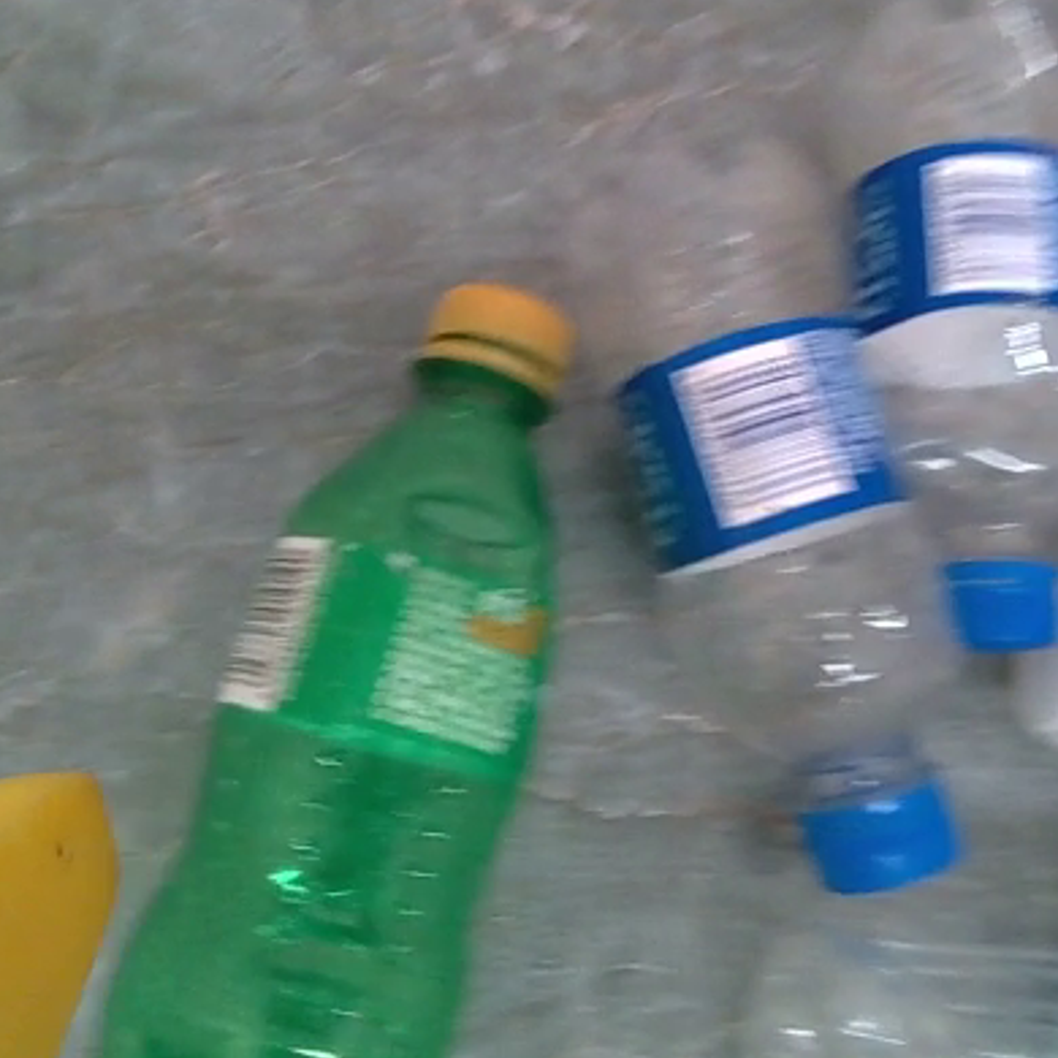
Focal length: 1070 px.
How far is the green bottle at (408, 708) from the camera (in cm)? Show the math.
True size ≈ 5.6 cm
Edge pixels: (229, 659), (532, 743)
Apparent size = sqrt((532 - 229)^2 + (743 - 659)^2) = 314 px
Distance from the camera = focal length * true size / apparent size = 1070 * 5.6 / 314 = 19.1 cm
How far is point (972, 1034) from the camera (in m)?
0.23
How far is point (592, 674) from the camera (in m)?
0.24
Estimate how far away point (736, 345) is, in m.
0.21
